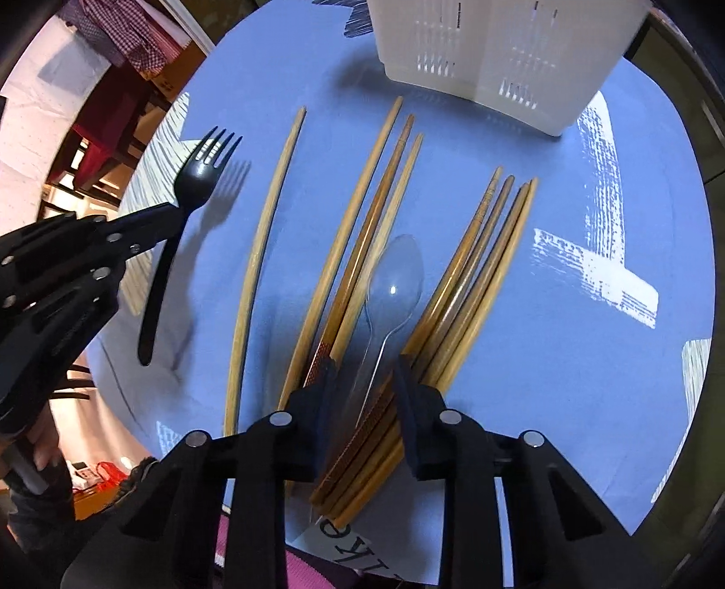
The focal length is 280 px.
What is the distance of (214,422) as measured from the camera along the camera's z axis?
0.15m

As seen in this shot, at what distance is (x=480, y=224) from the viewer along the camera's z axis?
0.447 feet

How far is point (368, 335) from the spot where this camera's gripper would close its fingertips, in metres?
0.02

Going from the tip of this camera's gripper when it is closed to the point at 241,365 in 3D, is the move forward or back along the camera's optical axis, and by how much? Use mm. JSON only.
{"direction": "forward", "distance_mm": 23}

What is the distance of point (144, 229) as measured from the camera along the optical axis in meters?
0.11

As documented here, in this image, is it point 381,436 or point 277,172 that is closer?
point 381,436

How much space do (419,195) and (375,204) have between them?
0.082 ft

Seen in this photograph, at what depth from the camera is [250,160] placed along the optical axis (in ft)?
0.54

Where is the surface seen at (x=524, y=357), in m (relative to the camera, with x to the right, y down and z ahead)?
(0.087, 0.031, 0.127)

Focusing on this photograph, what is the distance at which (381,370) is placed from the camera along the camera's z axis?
14.0 cm

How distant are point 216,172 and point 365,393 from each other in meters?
0.15

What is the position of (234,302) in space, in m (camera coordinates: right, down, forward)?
(-0.076, 0.002, 0.157)

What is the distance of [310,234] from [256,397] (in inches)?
3.93

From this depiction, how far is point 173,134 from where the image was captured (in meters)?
0.19

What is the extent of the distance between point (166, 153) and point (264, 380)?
0.23 m

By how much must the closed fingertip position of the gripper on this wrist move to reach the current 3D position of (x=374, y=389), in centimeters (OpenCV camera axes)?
(0.6, 1.0, 1.0)

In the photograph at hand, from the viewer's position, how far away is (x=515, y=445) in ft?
0.21

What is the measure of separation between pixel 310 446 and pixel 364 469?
84 millimetres

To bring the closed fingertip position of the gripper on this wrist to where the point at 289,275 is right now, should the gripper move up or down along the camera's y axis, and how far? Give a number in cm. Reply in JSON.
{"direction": "up", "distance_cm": 4.9}

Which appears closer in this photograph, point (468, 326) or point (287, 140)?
point (468, 326)

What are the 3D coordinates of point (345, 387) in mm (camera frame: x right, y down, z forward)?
(-7, 46, 142)

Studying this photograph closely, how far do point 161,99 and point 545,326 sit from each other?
5.278ft

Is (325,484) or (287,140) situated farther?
(287,140)

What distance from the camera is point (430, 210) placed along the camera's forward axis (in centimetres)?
14.3

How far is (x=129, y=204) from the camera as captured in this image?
0.19m
